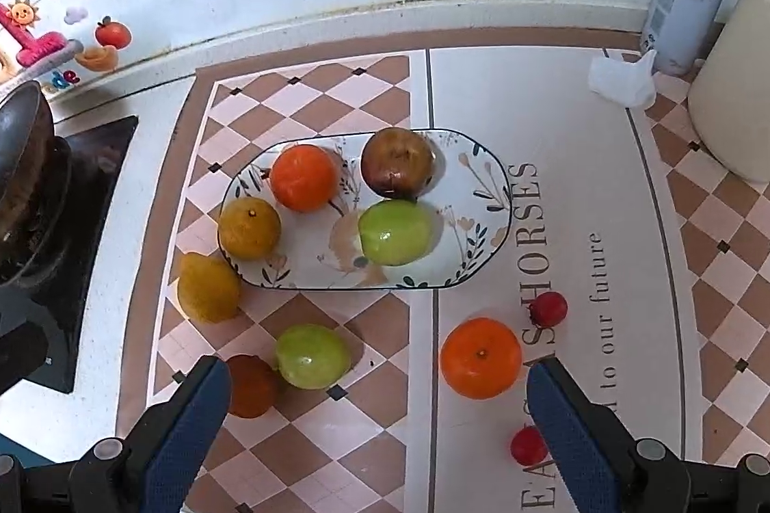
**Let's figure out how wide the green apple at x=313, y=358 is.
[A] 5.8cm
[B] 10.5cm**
[A]

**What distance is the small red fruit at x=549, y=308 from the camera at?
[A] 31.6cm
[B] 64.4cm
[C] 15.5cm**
[A]

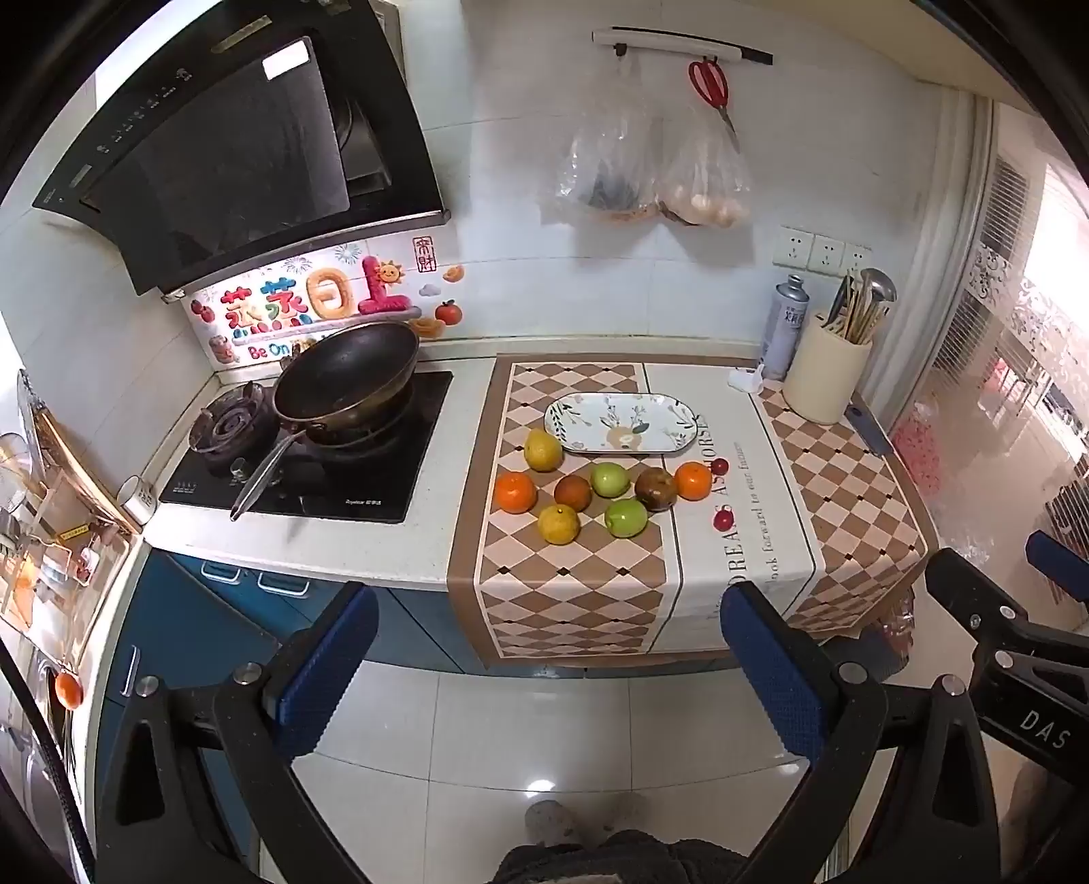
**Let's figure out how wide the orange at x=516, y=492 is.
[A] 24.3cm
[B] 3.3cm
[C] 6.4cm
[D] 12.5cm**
[C]

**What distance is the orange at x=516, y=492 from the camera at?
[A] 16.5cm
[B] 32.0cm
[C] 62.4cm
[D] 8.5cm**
[C]

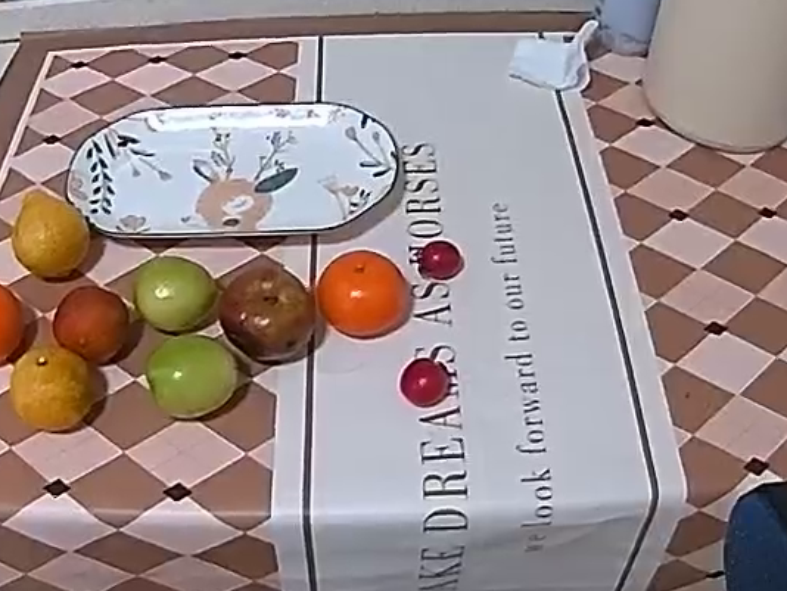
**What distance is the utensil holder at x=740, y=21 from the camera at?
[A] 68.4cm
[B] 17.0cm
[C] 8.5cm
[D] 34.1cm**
[A]

